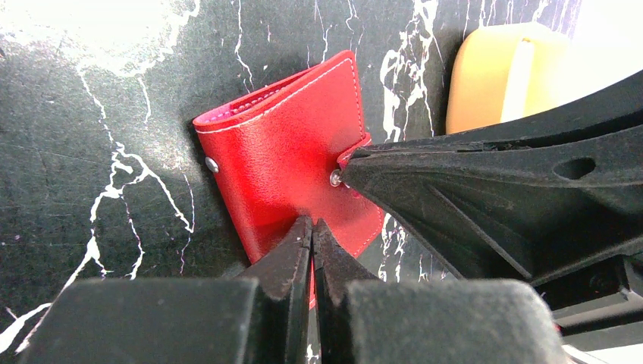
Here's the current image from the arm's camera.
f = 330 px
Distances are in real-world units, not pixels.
distance from point (331, 157) to point (440, 190) = 4.8 centimetres.
point (331, 157) depth = 14.6 centimetres.
closer one (point (440, 190), point (521, 297)) = Point (521, 297).
depth at point (547, 191) = 10.5 centimetres.
farther one between point (606, 142) and point (365, 126) = Point (365, 126).
measured distance point (365, 126) to point (616, 212) = 11.8 centimetres.
